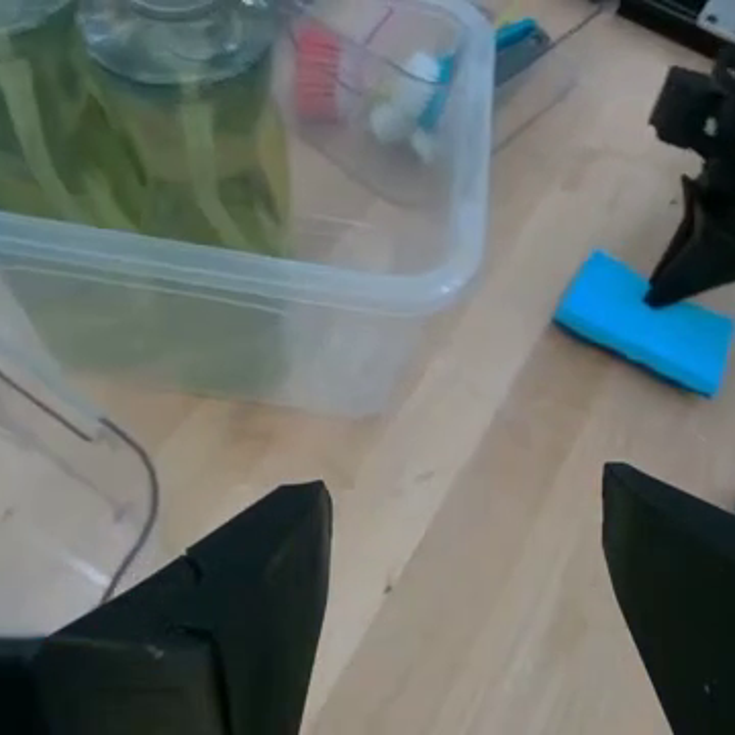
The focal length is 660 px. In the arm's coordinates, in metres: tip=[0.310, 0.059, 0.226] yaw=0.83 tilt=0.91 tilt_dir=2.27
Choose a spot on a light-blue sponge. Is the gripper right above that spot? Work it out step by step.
Light-blue sponge: at (674, 337)
Spot straight below the gripper: (337, 671)
Gap right in the picture ≈ 0.192 m
Gap up in the picture ≈ 0.185 m
Picture right, in the arm's axes = (cos(yaw), sin(yaw)) = (cos(0.83), sin(0.83)) = (0.675, 0.738)
Picture up, in the arm's axes = (-sin(yaw), cos(yaw)) = (-0.738, 0.675)
Move = gap right × picture right + gap up × picture up = 0.192 × (0.675, 0.738) + 0.185 × (-0.738, 0.675) = (-0.007, 0.267) m
New position = tip + move = (0.310, 0.059) + (-0.007, 0.267) = (0.303, 0.326) m
Length of the move = √((-0.007)² + 0.267²) = 0.267 m
Lined up (within 0.02 m)? 0.267 ≥ 0.02, so no
